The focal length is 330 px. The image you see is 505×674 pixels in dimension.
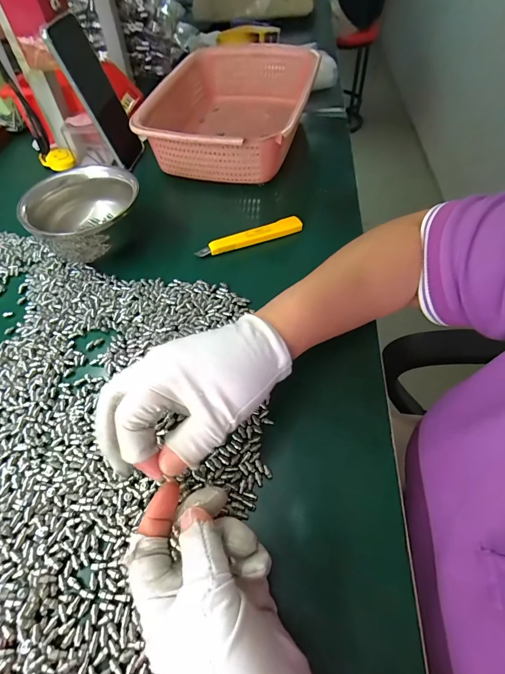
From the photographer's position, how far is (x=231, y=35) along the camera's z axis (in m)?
0.71

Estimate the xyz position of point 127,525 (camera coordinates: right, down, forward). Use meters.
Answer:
(-0.088, 0.133, 0.216)

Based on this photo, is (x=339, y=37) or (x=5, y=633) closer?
(x=5, y=633)

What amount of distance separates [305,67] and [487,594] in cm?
68.6

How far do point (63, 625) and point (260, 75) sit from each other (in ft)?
2.44

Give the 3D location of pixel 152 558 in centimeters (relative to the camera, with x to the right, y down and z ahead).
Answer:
(-5.5, 12.2, 16.9)

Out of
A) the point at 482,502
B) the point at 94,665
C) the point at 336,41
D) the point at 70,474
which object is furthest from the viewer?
the point at 336,41

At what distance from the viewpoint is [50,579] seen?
0.20 metres

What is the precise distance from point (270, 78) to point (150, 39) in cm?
29.3

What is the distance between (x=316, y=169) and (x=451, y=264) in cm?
28.9

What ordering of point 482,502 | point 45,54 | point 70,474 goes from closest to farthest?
point 482,502
point 70,474
point 45,54

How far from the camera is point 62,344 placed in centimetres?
31.0

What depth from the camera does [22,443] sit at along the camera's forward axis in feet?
0.83

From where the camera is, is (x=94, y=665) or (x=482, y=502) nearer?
(x=94, y=665)

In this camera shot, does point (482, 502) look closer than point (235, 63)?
Yes

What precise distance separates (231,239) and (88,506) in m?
0.30

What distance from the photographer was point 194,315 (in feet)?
1.08

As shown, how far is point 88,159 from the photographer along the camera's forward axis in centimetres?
52.8

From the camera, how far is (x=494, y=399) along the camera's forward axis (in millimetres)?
228

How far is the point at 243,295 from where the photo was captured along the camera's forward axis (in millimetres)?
426

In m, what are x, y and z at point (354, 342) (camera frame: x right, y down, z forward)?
(0.089, 0.007, 0.296)

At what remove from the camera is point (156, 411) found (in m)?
0.18

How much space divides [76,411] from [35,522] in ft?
0.28
